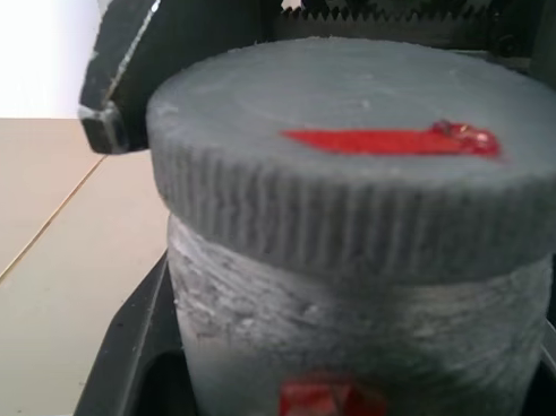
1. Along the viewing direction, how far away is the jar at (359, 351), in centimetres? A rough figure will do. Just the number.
6
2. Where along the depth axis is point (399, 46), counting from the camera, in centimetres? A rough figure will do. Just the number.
7
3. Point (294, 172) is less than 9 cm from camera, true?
Yes.
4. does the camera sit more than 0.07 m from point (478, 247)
No.
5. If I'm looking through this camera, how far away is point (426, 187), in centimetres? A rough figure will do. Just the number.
5
